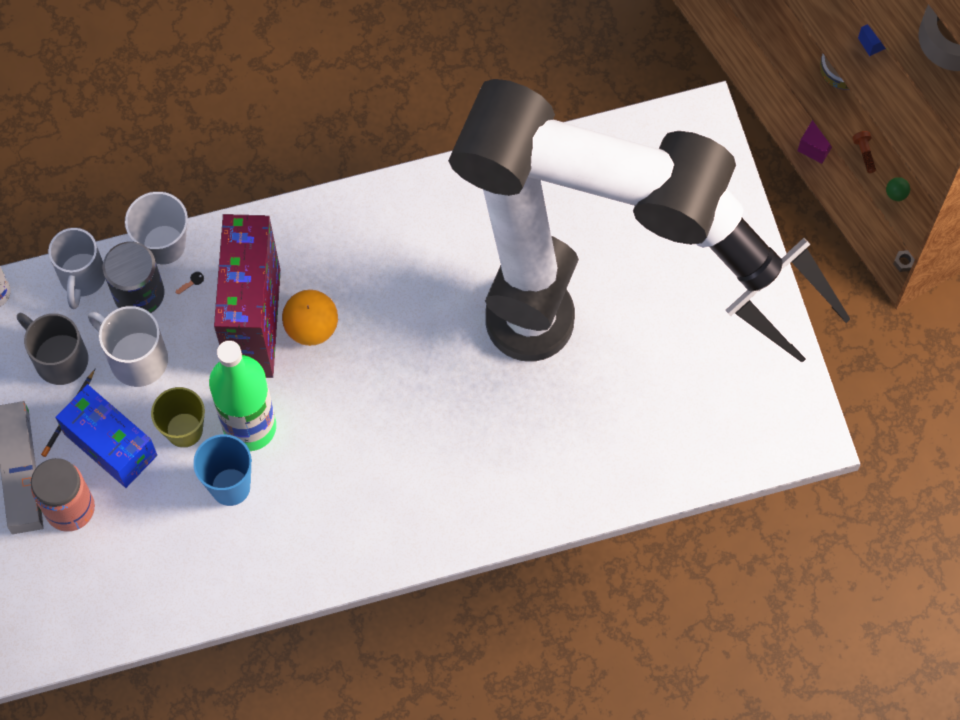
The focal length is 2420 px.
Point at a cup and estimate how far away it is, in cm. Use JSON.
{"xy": [158, 225], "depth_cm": 351.2}
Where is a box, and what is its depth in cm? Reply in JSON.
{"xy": [106, 436], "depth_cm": 332.8}
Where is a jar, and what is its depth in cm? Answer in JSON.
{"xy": [62, 494], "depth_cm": 324.5}
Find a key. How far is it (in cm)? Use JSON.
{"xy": [193, 280], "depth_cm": 348.7}
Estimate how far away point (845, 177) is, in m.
4.266
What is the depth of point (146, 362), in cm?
336.0
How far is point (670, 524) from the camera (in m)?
4.054
